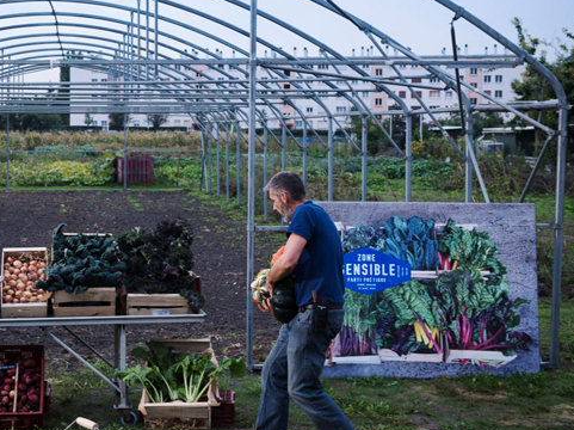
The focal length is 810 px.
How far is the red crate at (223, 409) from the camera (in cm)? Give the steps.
Edge pixels: (223, 389), (223, 425)
Actual span ~ 26.8 cm
Span in pixels = 425 - 389 = 36 px
Depth = focal length * actual span / span in pixels = 810 * 26.8 / 36 = 603.0 cm
